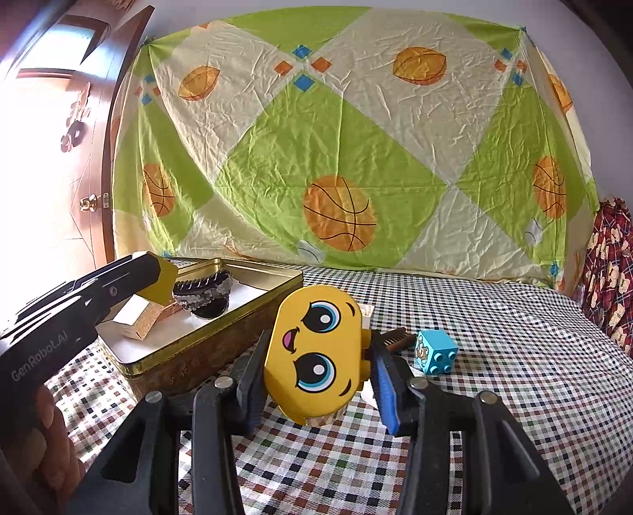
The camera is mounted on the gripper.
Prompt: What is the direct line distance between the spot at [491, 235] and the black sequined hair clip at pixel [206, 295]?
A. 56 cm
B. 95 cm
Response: A.

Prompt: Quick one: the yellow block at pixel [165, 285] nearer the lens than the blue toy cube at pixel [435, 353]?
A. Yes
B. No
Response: A.

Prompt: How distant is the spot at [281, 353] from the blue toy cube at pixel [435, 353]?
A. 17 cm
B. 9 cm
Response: A.

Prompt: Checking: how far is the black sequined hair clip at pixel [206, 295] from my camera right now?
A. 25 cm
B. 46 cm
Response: A.

